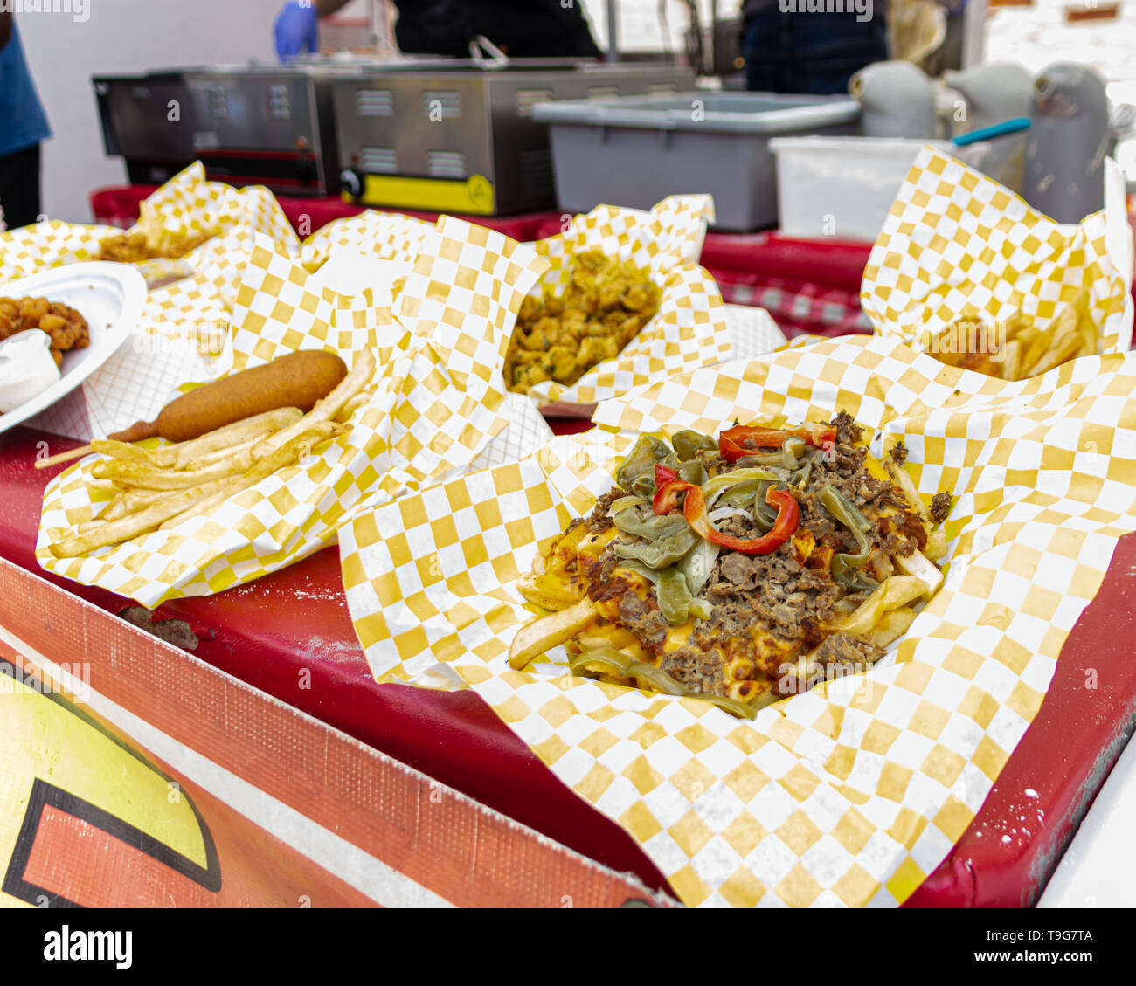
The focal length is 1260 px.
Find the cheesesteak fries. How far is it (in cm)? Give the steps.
Location: (741, 566)
Opposite edges: (519, 630), (945, 514)
Apparent size = √((945 − 519)² + (630 − 514)²) = 442 px
Physical size ≈ 18.9 cm
Distance = focal length × physical size ÷ apparent size = 1260 × 18.9 ÷ 442 = 53.9 cm
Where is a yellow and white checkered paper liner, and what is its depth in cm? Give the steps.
Location: (381, 437)
Opposite edges: (101, 586), (537, 259)
Apparent size = √((537 − 101)² + (586 − 259)²) = 545 px
Physical size ≈ 29.9 cm
Distance = focal length × physical size ÷ apparent size = 1260 × 29.9 ÷ 545 = 69.1 cm
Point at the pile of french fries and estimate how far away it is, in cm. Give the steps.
Location: (207, 465)
Opposite edges: (52, 539), (373, 375)
Apparent size = √((373 − 52)² + (539 − 375)²) = 360 px
Physical size ≈ 18.9 cm
Distance = focal length × physical size ÷ apparent size = 1260 × 18.9 ÷ 360 = 66.2 cm
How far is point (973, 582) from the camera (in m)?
0.509
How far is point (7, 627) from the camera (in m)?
0.603
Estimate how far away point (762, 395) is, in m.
0.650
